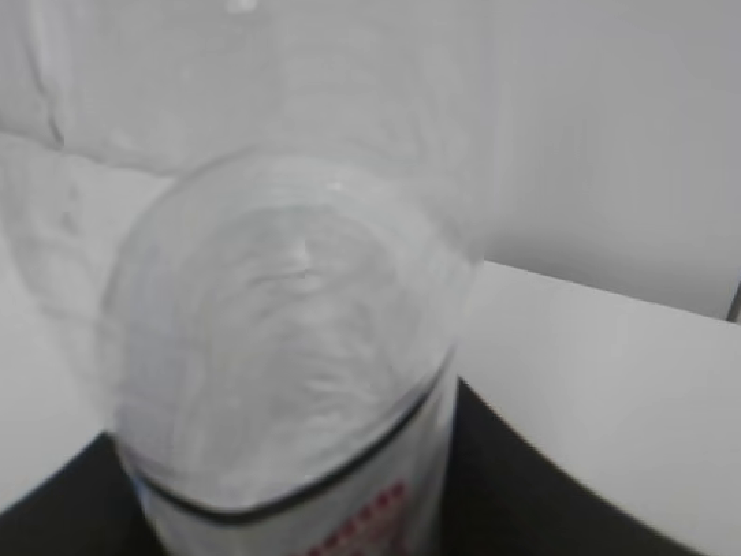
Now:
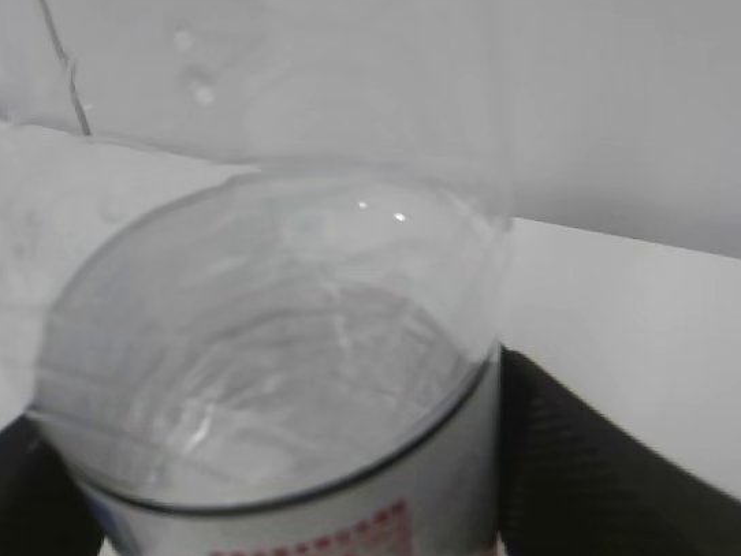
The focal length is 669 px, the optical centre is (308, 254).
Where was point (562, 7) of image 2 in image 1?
[506, 65]
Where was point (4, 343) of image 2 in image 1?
out of view
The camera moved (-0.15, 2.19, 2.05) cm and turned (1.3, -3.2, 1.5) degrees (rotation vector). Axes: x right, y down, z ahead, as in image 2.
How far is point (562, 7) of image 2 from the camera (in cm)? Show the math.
In image 1: (506, 65)
Lens distortion: small
Without the rotation = (506, 65) rotated by (-1.3, 3.2, -1.5) degrees = (541, 72)
Disparity in y = 72 − 7 = 65 px
Pixels from centre = 72 − 254 = -182 px
Depth = (focal length × move down − pixels from centre × move ahead) ÷ disparity = (669 × 2.19 − (-182) × 2.05) ÷ 65 = (1465.11 − (-373.1)) ÷ 65 = 1838.21 ÷ 65 = 28.3 cm
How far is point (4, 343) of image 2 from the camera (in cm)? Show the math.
In image 1: out of view, so can't triangulate
Depth by eye ≈ 28.4 cm
